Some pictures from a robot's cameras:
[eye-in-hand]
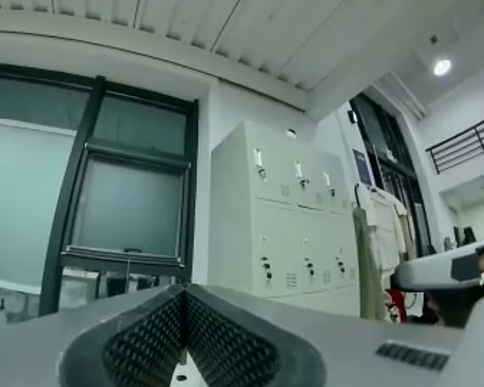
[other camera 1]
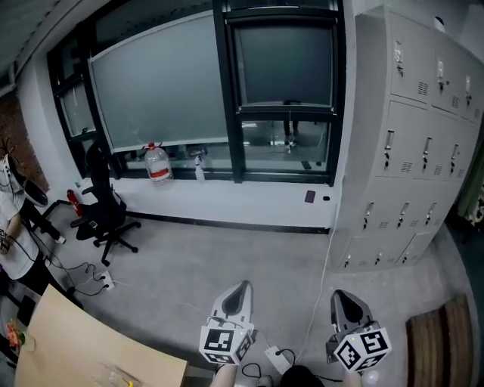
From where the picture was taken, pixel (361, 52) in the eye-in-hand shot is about 1.88 m away.
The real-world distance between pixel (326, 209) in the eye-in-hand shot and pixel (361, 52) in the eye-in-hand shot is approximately 1.71 m.
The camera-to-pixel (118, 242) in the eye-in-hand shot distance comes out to 1.31 m.
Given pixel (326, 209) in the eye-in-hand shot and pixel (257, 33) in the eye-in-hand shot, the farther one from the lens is pixel (257, 33) in the eye-in-hand shot.
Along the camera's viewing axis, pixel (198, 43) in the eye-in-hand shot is 1.69 m out.
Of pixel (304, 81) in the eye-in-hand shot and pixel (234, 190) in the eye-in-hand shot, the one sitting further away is pixel (304, 81) in the eye-in-hand shot.
